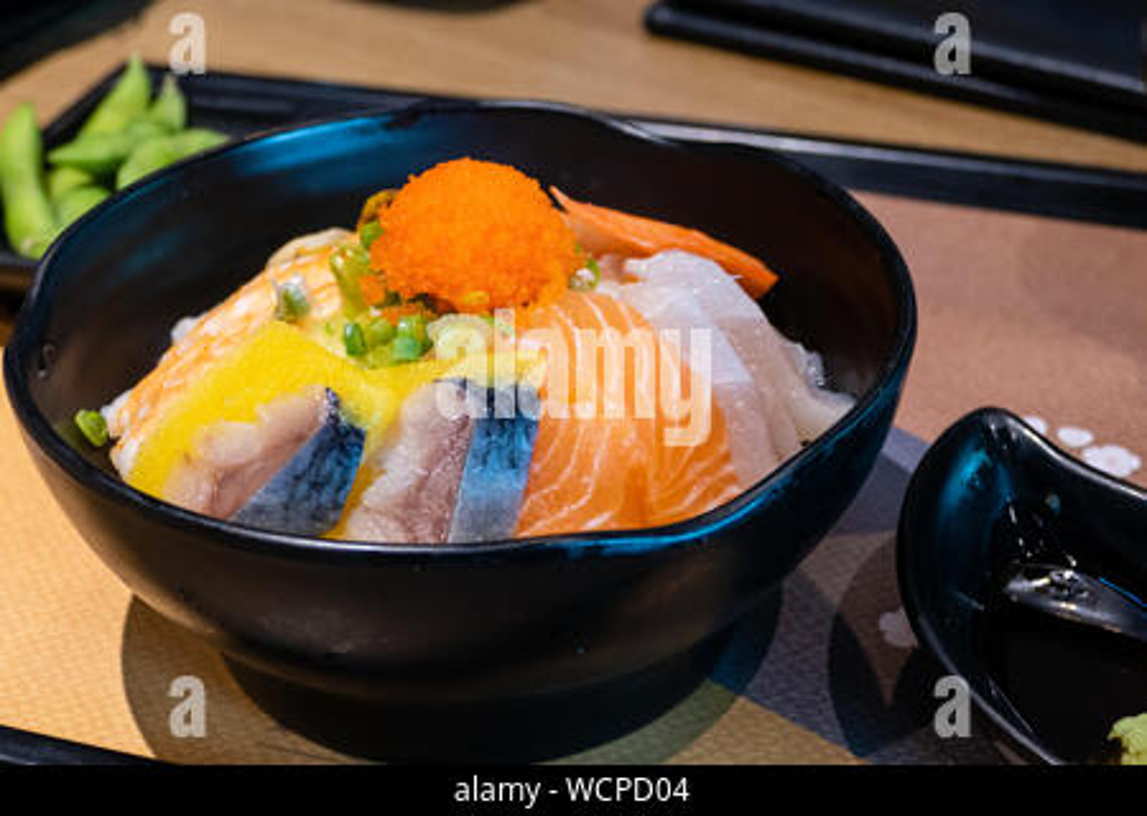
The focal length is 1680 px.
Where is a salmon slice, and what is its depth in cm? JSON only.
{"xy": [615, 427], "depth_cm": 28.2}
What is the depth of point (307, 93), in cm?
48.1
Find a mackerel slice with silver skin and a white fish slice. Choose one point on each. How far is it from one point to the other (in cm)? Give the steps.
Mackerel slice with silver skin: pixel (495, 465), depth ≈ 27.0 cm
White fish slice: pixel (753, 345), depth ≈ 30.8 cm
Difference across the image ≈ 5.0 cm
Depth difference = 30.8 - 27.0 = 3.8 cm
Straight-line distance = √(difference across the image² + depth difference²) = √(5.0² + 3.8²) = 6.3 cm
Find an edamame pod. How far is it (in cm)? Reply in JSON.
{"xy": [105, 149], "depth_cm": 43.3}
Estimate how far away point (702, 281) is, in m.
0.314
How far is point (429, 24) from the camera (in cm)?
56.2
